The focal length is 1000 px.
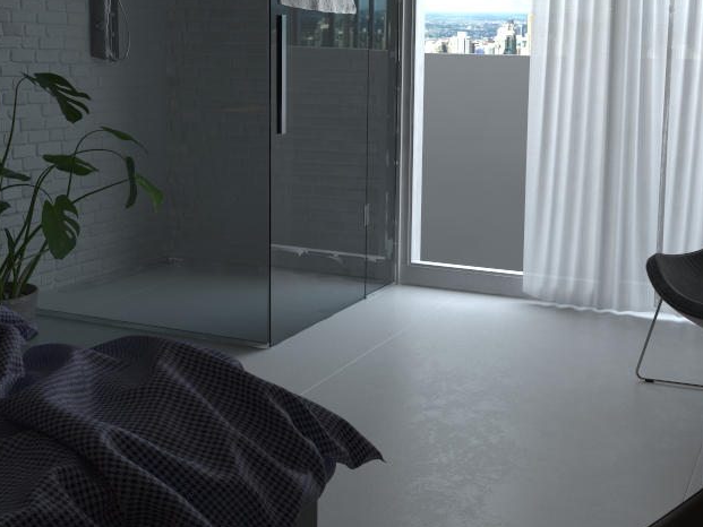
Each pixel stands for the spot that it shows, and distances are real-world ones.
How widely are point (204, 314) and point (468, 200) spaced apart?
1448mm

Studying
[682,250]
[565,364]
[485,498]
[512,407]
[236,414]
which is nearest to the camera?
[236,414]

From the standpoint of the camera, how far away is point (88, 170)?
12.5ft

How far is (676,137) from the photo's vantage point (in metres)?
4.17

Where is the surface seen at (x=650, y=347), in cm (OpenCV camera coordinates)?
(118, 34, 392)

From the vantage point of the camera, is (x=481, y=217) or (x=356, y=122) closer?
(x=356, y=122)

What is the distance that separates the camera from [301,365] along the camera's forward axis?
12.2ft

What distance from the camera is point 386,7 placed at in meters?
4.53

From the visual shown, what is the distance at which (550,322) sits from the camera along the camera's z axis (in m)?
4.27

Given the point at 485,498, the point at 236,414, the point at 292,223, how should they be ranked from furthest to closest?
the point at 292,223 > the point at 485,498 > the point at 236,414

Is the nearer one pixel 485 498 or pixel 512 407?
pixel 485 498

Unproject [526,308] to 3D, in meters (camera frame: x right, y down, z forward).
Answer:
(0.79, 0.20, 4.50)

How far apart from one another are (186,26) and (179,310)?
1120 millimetres

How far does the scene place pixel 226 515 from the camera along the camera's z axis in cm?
154

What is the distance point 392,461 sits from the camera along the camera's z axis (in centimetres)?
288

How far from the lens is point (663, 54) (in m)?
4.11

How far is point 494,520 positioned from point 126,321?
2.15m

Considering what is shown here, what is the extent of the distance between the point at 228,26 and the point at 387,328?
1.39 m

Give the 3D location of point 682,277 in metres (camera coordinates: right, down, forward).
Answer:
(1.15, 0.05, 3.43)

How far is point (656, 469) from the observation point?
9.21 feet

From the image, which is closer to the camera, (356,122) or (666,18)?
(666,18)

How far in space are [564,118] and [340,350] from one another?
1.47 meters

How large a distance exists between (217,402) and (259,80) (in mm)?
2198
